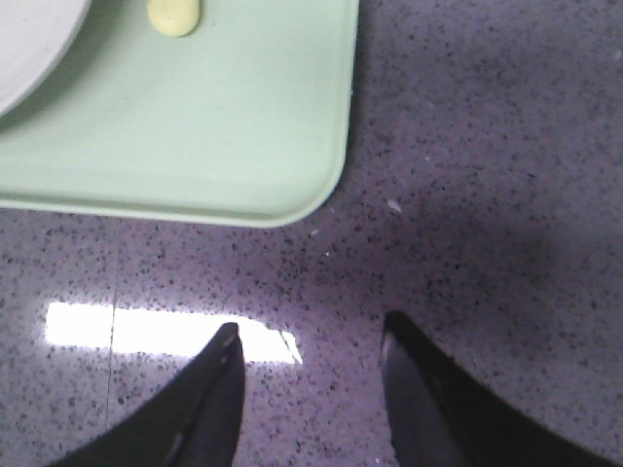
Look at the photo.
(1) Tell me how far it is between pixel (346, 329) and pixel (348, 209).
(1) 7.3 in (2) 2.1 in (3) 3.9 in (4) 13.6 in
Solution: 2
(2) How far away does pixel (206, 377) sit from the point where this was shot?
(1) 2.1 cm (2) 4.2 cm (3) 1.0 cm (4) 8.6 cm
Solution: 4
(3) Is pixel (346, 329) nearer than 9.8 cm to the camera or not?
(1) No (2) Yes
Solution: 1
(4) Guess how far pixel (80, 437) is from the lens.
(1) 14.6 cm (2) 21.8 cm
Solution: 2
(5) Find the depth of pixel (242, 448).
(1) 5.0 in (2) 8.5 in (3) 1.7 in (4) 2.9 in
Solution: 2
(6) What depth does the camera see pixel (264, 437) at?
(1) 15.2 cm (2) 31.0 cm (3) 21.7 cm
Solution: 3
